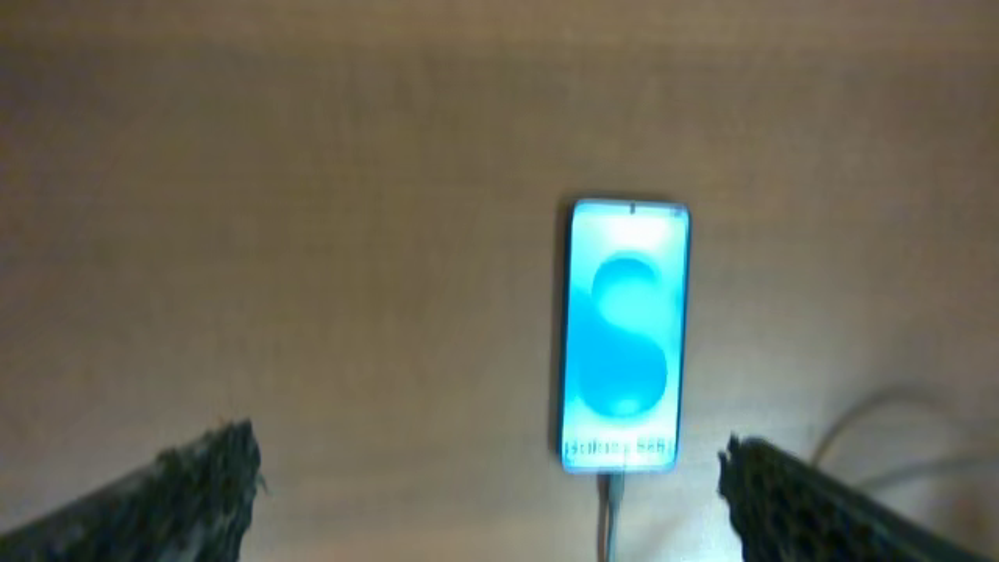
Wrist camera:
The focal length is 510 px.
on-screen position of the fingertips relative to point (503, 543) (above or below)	above
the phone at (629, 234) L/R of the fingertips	right
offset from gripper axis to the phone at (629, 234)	7.6 centimeters right; 3.4 centimeters down
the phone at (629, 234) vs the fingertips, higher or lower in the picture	higher
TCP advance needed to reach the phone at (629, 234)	21.0 centimeters
